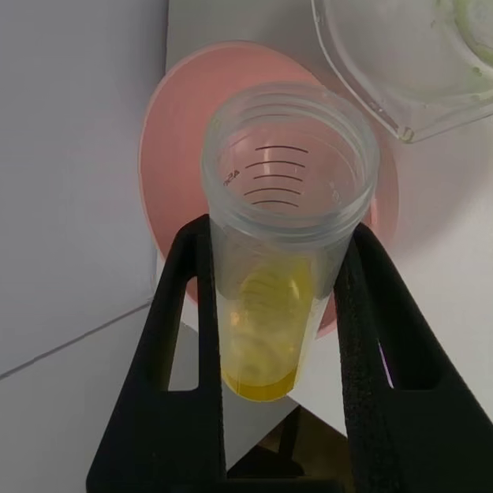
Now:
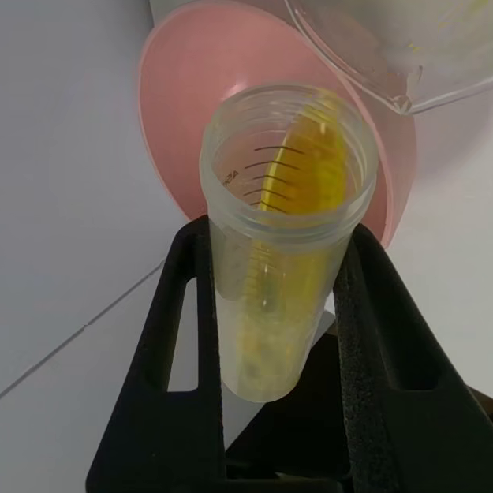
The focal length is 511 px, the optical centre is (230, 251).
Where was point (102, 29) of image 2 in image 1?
[118, 73]
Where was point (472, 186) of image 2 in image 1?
[439, 268]
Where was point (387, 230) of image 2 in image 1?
hidden
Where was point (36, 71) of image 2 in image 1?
[49, 91]
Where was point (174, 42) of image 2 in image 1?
[190, 84]
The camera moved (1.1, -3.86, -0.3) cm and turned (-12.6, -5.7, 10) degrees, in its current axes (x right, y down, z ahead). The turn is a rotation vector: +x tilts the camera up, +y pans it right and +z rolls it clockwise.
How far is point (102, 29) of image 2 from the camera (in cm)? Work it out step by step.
Same point in image 1: (118, 73)
Lens distortion: small
With the camera's turn undone = (118, 73) rotated by (12.6, 5.7, -10) degrees = (120, -39)
Shift in y = -39 - 29 = -68 px
Pixels from centre = -39 - 251 = -290 px
Depth = (focal length * move down - pixels from centre * move ahead) / shift = (511 * (-3.86) - (-290) * (-0.3)) / (-68) = (-1972.46 - 87) / (-68) = -2059.46 / (-68) = 30.3 cm
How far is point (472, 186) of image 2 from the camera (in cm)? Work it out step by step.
Same point in image 1: (439, 268)
Lens distortion: small
With the camera's turn undone = (439, 268) rotated by (12.6, 5.7, -10) degrees = (497, 109)
Shift in y = 109 - 186 = -77 px
Pixels from centre = 109 - 251 = -142 px
Depth = (focal length * move down - pixels from centre * move ahead) / shift = (511 * (-3.86) - (-142) * (-0.3)) / (-77) = (-1972.46 - 42.6) / (-77) = -2015.06 / (-77) = 26.2 cm
